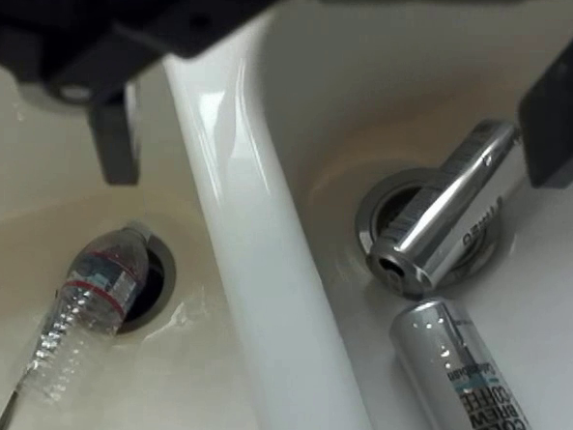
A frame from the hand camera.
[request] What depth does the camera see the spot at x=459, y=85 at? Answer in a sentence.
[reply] It's roughly 32.8 cm from the lens.
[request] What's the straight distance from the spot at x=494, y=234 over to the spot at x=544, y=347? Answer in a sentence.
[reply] It comes to 5.2 cm.
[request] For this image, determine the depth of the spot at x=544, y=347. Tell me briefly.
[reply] Roughly 29.4 cm.
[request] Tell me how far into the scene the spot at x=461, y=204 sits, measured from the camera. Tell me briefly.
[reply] Roughly 29.6 cm from the viewpoint.
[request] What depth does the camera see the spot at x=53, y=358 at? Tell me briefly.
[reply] Close to 31.3 cm.
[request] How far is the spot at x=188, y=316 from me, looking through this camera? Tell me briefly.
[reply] Approximately 32.5 cm.
